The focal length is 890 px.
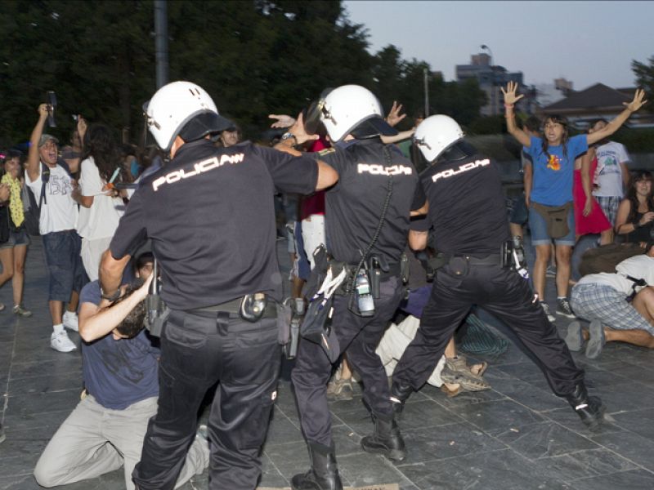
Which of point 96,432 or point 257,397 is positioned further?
point 96,432

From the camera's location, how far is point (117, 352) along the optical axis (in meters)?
4.79

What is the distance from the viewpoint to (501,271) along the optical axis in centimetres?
552

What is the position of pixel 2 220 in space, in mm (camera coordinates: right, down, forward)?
(-3065, -235, 8422)

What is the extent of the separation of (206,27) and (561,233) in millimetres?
14319

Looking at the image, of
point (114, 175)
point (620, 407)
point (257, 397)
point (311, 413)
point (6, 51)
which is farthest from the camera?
point (6, 51)

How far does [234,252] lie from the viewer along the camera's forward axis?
3.87 meters

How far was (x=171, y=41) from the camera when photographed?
20.6 metres

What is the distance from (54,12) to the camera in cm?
2050

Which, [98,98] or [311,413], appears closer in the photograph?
[311,413]

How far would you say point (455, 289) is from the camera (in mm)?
5562

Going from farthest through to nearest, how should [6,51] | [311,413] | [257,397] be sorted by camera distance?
[6,51] > [311,413] > [257,397]

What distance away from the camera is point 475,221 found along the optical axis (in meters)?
5.57

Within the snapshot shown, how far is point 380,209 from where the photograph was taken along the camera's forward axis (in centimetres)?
486

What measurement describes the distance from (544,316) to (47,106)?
4.89m

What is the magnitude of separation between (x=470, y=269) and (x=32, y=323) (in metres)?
5.21

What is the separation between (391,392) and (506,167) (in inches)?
589

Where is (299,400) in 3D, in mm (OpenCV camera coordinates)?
(-148, 841, 4824)

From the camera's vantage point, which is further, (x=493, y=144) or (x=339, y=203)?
(x=493, y=144)

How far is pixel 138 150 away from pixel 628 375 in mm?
5538

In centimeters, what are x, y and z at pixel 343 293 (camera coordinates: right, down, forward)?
(9, 26, 486)

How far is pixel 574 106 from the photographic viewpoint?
33.2m

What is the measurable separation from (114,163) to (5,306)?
3318 millimetres
